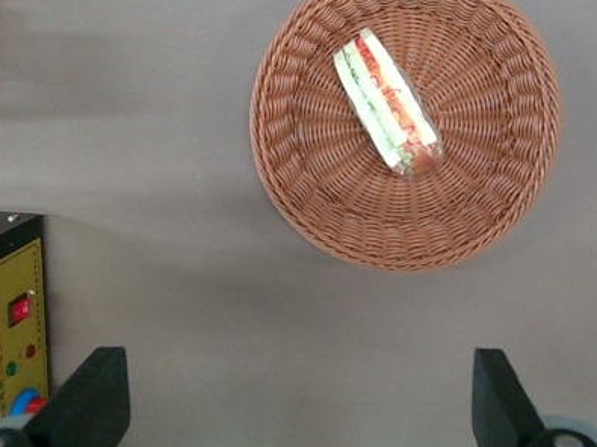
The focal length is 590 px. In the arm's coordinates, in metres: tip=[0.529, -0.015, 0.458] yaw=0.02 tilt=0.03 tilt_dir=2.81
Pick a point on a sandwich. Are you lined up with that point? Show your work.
Sandwich: pixel (387, 101)
Where the gripper would land: (346, 152)
Gap right in the image ≈ 0.038 m
Gap up in the image ≈ 0.056 m
Image right, in the arm's axes = (cos(yaw), sin(yaw)) = (cos(0.02), sin(0.02)) = (1.000, 0.020)
Image up, in the arm's axes = (-sin(yaw), cos(yaw)) = (-0.020, 1.000)
Move = gap right × image right + gap up × image up = 0.038 × (1.000, 0.020) + 0.056 × (-0.020, 1.000) = (0.037, 0.057) m
New position = tip + move = (0.529, -0.015) + (0.037, 0.057) = (0.566, 0.042) m
Distance to move = √(0.037² + 0.057²) = 0.068 m
Lined up (within 0.02 m)? 0.068 ≥ 0.02, so no
